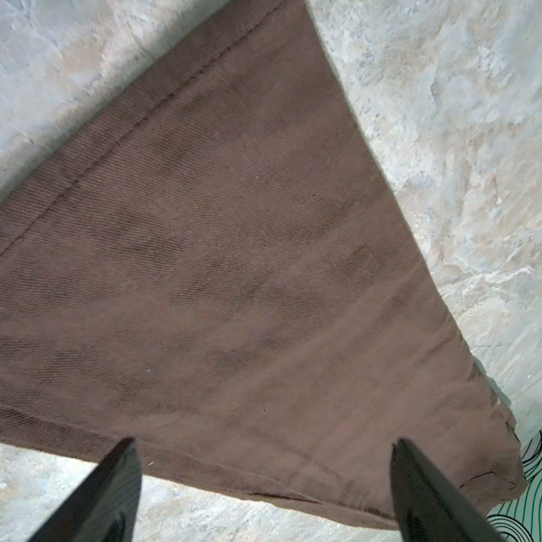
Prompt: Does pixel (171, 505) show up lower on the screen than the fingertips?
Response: Yes.

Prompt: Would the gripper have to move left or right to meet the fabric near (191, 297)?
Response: From the hand's current position, the fabric near (191, 297) is to the left.

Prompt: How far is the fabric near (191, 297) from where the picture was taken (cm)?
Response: Measured from the camera, the fabric near (191, 297) is 20.7 cm away.

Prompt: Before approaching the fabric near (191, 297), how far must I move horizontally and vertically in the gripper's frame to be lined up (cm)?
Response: To line the gripper up with the fabric near (191, 297) in its own frame, it should move 3.9 cm left and 2.9 cm down.

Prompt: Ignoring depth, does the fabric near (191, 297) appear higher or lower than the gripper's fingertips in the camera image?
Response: In the camera image, the fabric near (191, 297) appears higher than the gripper's fingertips.

